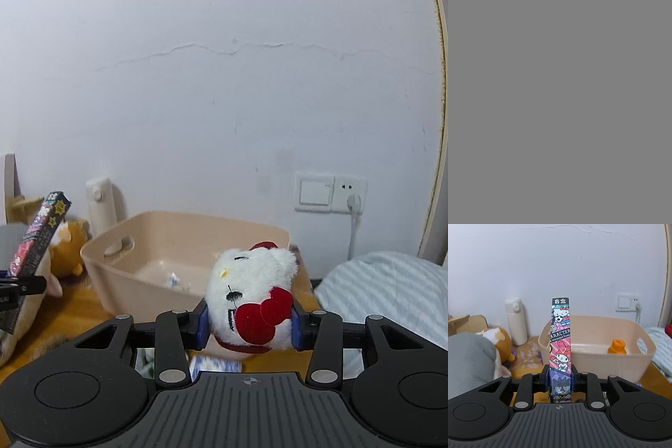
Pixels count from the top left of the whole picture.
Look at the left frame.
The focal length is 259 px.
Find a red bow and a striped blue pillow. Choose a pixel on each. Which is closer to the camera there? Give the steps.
Red bow: at (255, 323), depth ≈ 10.8 cm
Striped blue pillow: at (407, 303), depth ≈ 36.6 cm
Comparison: 10.8 < 36.6
Answer: red bow
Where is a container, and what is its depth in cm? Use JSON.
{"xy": [128, 286], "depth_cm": 29.6}
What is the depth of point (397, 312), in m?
0.37
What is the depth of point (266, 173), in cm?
55.6
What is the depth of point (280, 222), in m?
0.61
